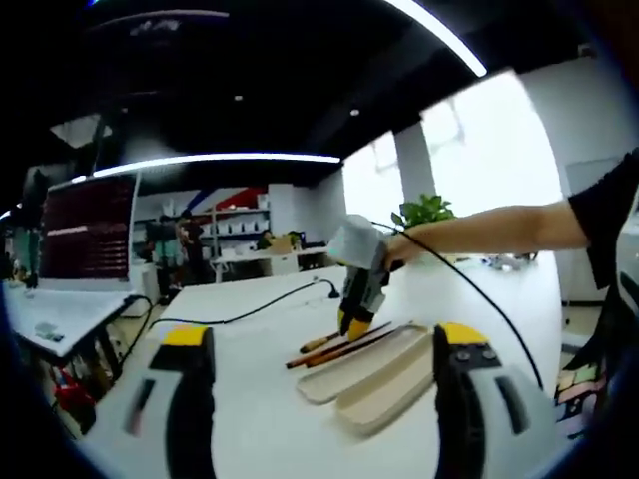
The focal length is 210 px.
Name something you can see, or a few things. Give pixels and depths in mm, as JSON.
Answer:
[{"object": "bare outstretched forearm", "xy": [489, 232], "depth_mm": 226}]

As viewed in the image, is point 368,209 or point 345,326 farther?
point 368,209

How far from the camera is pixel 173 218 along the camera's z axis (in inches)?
149.40

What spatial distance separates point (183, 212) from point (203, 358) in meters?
5.023

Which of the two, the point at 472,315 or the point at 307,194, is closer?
the point at 472,315

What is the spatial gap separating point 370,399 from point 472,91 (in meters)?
3.037

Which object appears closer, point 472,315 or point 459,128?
point 472,315

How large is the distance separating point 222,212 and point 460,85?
5.066 metres

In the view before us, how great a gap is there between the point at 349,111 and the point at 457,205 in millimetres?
1966

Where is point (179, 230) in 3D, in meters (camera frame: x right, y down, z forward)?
(-2.652, -0.124, 3.122)

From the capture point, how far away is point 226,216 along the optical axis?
14.682 feet

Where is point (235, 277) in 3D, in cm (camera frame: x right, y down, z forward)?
(-154.1, 69.9, 328.9)

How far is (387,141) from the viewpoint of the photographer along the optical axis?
3.161 metres

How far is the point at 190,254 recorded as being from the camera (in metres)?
3.171

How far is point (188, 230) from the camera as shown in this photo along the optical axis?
322.8 centimetres

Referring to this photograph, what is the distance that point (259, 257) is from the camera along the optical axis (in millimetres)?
2746

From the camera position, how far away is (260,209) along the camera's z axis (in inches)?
189.68

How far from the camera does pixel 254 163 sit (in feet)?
14.084
